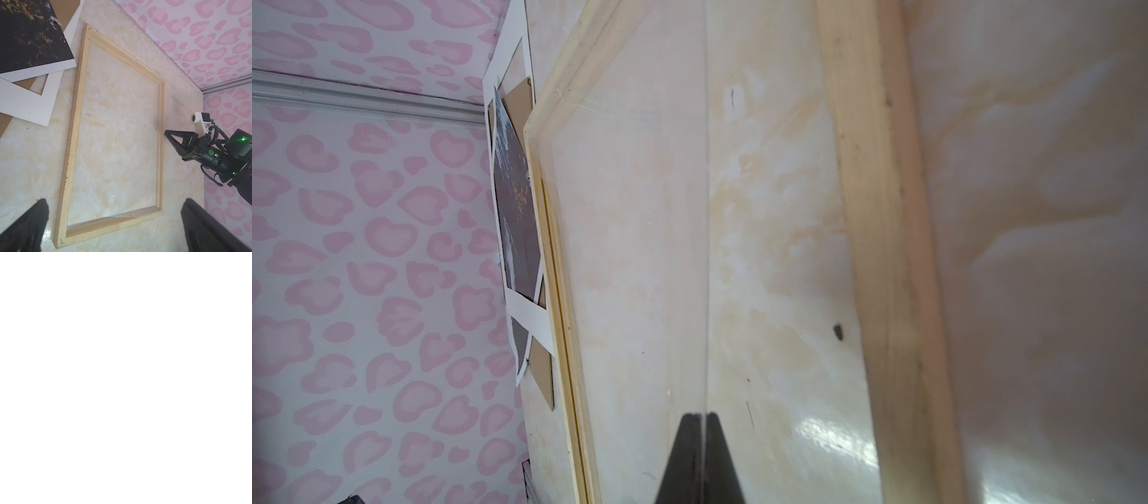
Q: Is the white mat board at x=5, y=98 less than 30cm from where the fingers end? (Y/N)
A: Y
